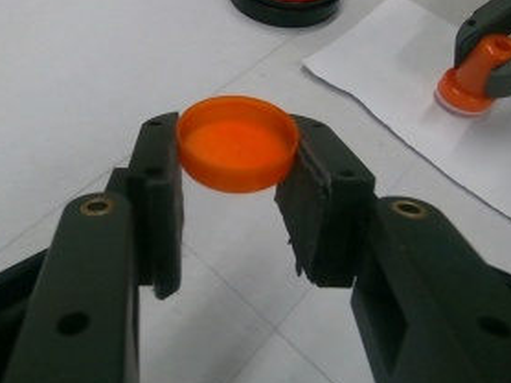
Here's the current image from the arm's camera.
The round orange cap measures 29 mm across.
The distance separating the round orange cap at (238,137) and the orange stamp at (476,76) is roughly 144 mm.
Along the camera's viewing axis, the round orange cap is 103 mm out.
In this image, the depth of the orange stamp is roughly 180 mm.
